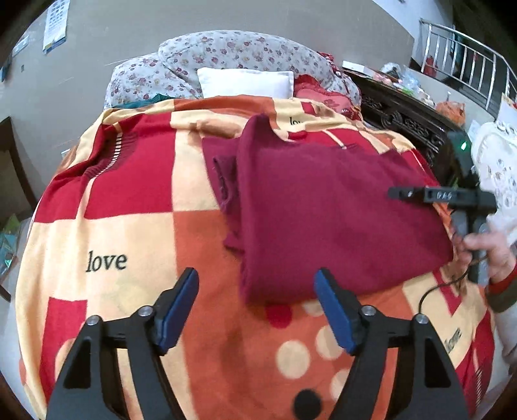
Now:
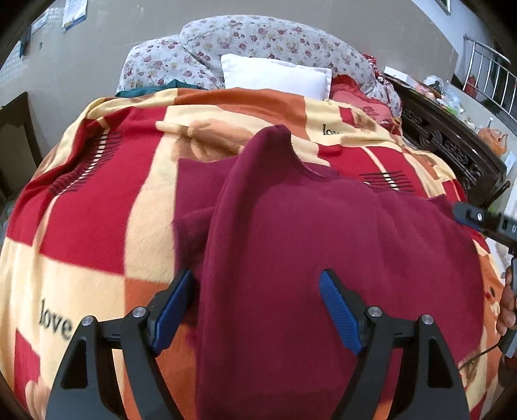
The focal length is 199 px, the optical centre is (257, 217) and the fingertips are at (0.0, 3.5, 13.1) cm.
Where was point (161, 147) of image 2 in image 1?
[178, 138]
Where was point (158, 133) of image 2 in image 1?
[170, 130]
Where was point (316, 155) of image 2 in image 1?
[287, 138]
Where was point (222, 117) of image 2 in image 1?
[216, 116]
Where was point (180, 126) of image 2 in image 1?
[190, 123]
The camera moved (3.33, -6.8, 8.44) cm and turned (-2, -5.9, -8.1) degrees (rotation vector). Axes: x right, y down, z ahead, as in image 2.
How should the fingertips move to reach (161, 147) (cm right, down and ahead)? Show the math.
In image 1: (178, 138)
Lens distortion: large, but it has little effect on this depth
Corrected for the turn = (178, 138) rotated by (2, 5.9, 8.1) degrees = (212, 124)
Disparity in x = 212 - 161 = 51 px
Pixels from centre = 212 - 257 = -45 px
Depth = (focal length * move right - pixels from centre * move ahead) / disparity = (199 * 3.33 - (-45) * 8.44) / 51 = (662.67 - (-379.8)) / 51 = 1042.47 / 51 = 20.4 cm
Right of the camera: about -11.2 cm
Down from the camera: about -8.2 cm
Offset = (right, down, depth) - fingertips = (-11.2, -8.2, 20.4) - (0.0, 3.5, 13.1) = (-11.2, -11.7, 7.3) cm
Is that point where the fingertips would close? no
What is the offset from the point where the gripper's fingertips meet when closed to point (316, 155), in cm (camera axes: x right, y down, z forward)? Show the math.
In image 1: (287, 138)
Lens distortion: too large to triangulate
Depth by eye: about 29.9 cm
Right of the camera: about 9.5 cm
Down from the camera: about -9.9 cm
Offset = (right, down, depth) - fingertips = (9.5, -9.9, 29.9) - (0.0, 3.5, 13.1) = (9.5, -13.4, 16.8) cm
Is that point where the fingertips would close? no
